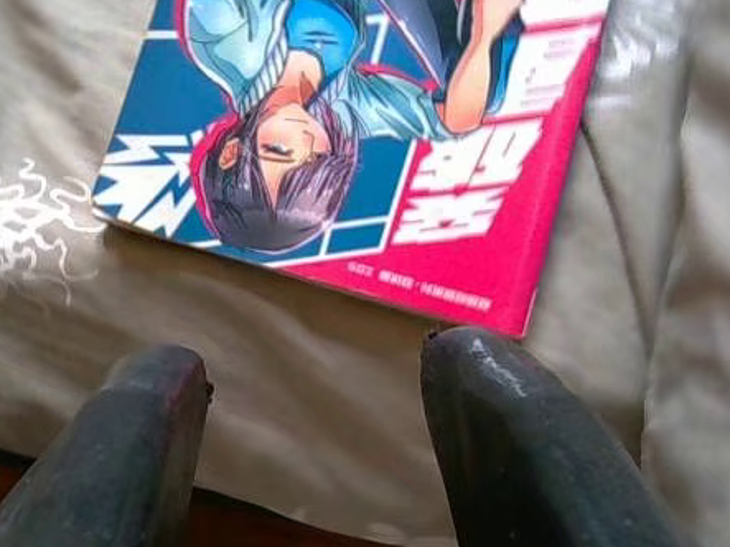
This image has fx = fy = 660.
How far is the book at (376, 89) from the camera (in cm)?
22.0
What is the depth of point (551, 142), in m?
0.21
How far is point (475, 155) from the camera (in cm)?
21.6
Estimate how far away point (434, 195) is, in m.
0.22
